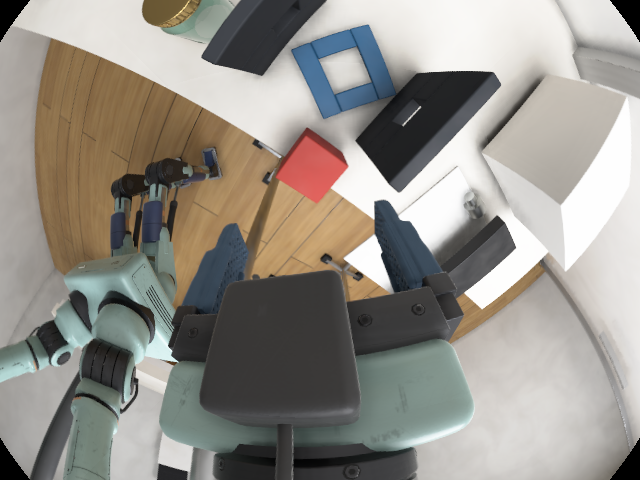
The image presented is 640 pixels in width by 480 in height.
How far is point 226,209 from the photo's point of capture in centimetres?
111.5

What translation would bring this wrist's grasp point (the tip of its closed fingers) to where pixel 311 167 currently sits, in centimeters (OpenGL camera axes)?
(0.0, 7.1, -8.2)

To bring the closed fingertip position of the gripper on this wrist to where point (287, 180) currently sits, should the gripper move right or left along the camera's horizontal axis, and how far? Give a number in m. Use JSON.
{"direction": "left", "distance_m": 0.028}

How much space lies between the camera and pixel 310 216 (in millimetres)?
1161

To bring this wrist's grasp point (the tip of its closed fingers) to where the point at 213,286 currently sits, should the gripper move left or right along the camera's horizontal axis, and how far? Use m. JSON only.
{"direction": "left", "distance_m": 0.044}

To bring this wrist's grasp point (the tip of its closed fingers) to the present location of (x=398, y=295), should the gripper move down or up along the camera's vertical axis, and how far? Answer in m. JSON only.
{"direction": "down", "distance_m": 0.027}

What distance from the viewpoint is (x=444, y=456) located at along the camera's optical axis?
1.406 meters

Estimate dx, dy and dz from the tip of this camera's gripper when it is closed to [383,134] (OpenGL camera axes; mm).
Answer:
(74, 99, -51)

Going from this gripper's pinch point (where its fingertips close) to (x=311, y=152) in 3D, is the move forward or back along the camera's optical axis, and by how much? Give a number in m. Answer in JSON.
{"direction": "forward", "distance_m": 0.072}

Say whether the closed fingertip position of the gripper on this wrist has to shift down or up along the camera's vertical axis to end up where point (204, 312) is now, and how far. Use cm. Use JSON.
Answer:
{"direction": "down", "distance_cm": 4.2}

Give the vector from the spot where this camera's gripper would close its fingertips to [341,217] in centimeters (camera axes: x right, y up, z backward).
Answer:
(12.1, 10.8, -101.2)

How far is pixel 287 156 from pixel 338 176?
0.065 meters

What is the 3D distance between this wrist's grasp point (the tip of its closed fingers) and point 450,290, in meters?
0.104

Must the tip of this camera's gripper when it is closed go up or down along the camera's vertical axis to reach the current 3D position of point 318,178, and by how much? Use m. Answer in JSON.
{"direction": "up", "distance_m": 0.061}

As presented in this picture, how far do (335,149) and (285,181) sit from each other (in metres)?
0.077

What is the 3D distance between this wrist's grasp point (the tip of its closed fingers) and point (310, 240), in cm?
109.7

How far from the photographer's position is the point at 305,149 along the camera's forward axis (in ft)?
0.746

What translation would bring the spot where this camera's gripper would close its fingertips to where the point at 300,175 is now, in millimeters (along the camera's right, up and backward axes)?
(-13, 63, -88)

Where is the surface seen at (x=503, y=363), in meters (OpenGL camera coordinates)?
(1.943, -1.307, -1.586)

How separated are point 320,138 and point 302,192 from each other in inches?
2.83
